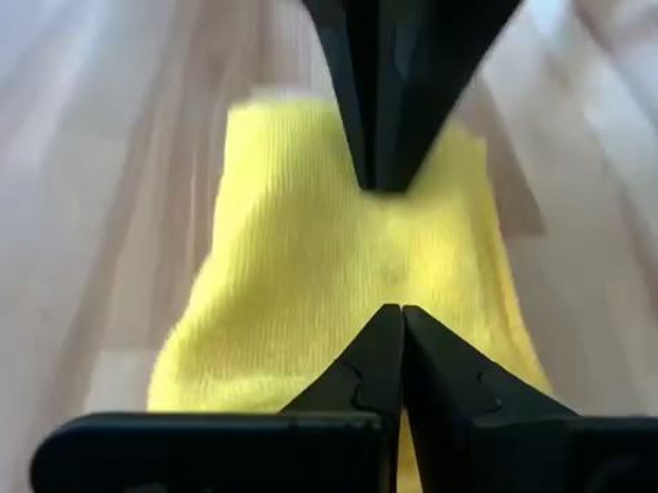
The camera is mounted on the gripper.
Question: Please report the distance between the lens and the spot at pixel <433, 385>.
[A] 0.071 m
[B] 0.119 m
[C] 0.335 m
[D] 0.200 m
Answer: A

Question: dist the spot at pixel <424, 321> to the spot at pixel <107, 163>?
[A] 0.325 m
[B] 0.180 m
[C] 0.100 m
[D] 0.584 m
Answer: B

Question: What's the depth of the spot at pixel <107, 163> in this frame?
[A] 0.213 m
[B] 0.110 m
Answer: A

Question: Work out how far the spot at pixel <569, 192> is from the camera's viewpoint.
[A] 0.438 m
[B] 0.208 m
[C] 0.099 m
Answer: B

